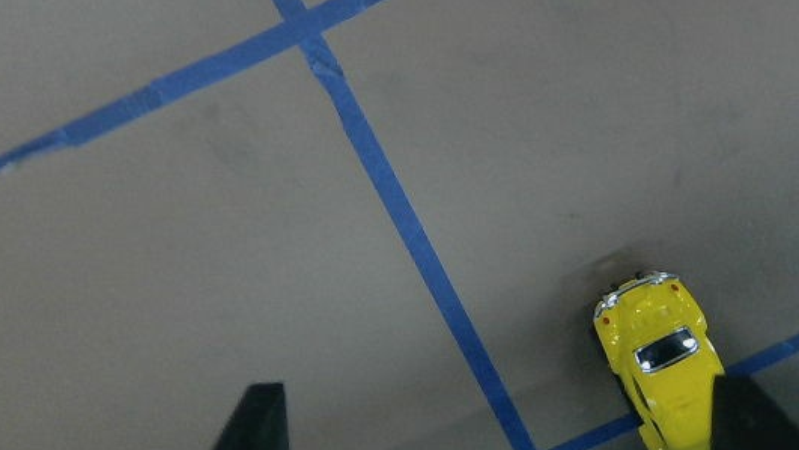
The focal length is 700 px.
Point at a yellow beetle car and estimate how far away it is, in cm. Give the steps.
Position in the image: (647, 321)
Opposite edges: (625, 393), (716, 353)
Span in pixels = √((716 - 625)² + (393 - 353)²) = 99 px
True span ≈ 3.8 cm
Depth = focal length · true span / span in pixels = 700 · 3.8 / 99 = 26.9 cm
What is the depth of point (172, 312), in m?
0.276
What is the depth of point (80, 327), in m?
0.275
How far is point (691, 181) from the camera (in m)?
0.282
